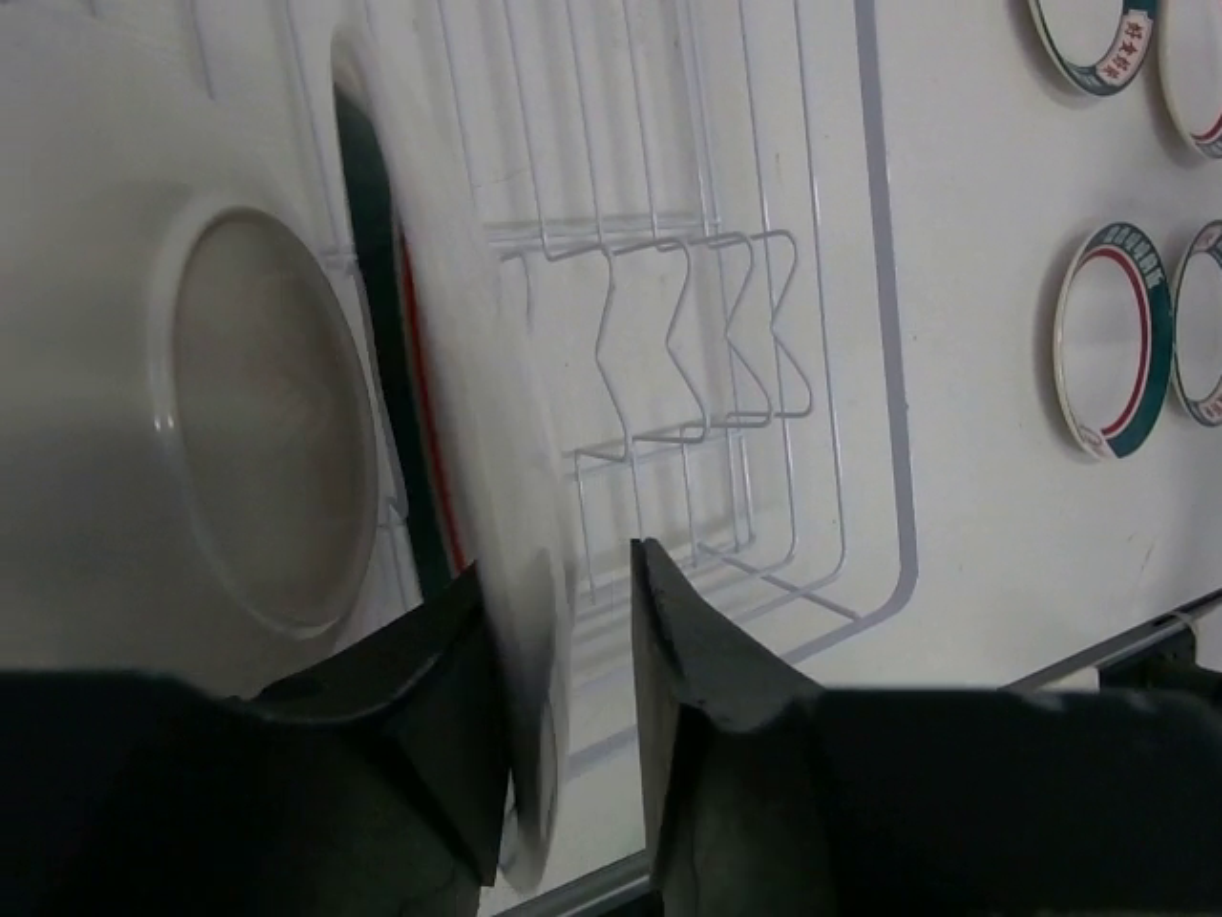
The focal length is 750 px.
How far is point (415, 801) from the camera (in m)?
0.069
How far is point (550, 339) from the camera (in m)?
0.360
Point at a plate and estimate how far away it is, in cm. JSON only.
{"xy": [1114, 339], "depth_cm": 64.4}
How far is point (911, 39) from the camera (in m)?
0.485
